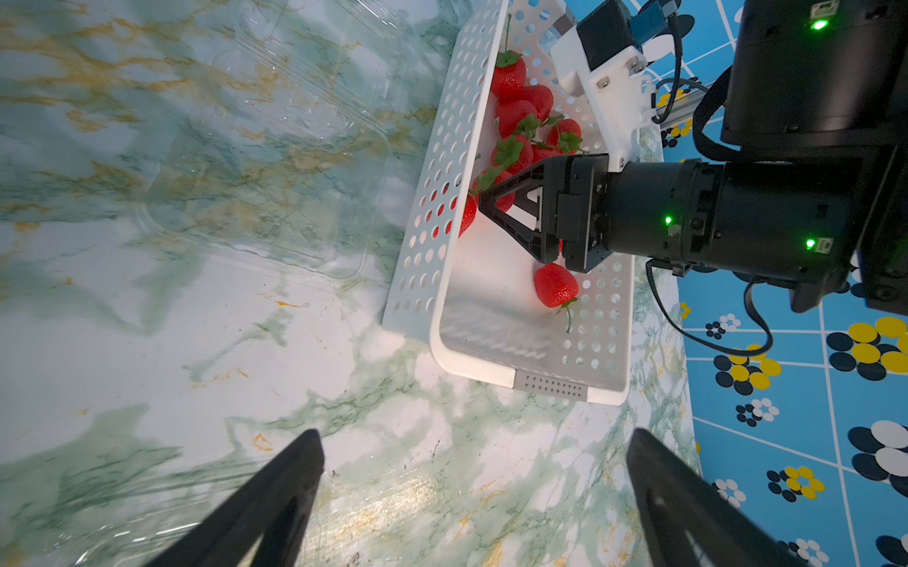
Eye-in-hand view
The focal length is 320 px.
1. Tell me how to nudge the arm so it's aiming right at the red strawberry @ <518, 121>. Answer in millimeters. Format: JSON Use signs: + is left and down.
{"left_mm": -47, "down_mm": -67}
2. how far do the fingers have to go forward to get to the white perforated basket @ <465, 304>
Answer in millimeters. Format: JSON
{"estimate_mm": 171}
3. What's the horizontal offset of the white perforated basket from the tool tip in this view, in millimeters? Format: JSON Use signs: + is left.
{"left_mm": 3}
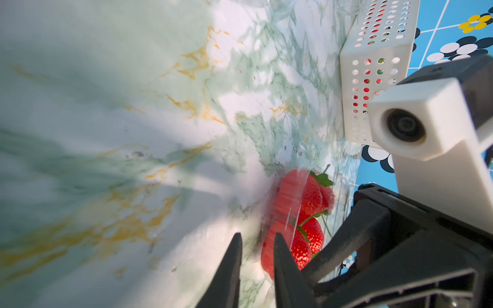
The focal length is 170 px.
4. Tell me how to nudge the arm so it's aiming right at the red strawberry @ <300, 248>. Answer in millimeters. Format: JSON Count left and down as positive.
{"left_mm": -37, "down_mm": 44}
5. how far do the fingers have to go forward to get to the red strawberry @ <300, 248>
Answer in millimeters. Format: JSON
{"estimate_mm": 26}
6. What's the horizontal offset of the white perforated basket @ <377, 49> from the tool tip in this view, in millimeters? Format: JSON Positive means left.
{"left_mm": -155}
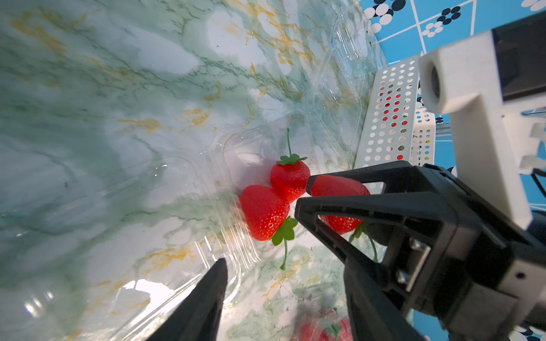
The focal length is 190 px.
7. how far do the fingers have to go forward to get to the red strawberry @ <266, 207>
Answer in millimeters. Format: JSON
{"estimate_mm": 58}
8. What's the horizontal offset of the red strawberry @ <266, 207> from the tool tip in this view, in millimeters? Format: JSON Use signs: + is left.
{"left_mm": 12}
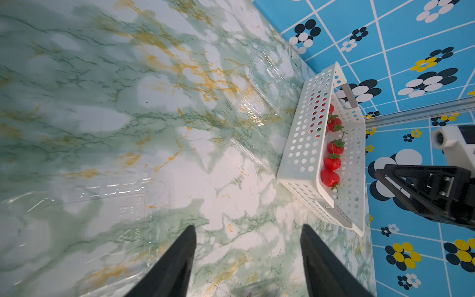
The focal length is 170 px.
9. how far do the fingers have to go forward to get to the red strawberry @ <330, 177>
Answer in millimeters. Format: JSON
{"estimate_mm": 255}
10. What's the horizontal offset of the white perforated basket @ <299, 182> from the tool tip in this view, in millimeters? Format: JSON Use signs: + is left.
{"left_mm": -85}
